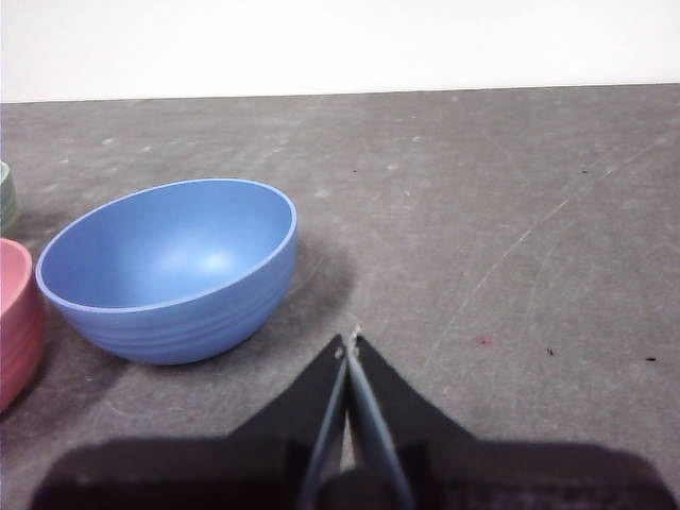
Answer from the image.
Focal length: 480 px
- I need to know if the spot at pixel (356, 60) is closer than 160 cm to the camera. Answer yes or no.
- yes
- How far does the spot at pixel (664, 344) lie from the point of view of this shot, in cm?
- 27.3 cm
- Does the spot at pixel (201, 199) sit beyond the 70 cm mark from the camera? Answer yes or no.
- no
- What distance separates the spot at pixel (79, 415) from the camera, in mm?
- 270 mm
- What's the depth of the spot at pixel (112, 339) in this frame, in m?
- 0.255 m
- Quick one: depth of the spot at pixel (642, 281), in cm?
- 31.9 cm
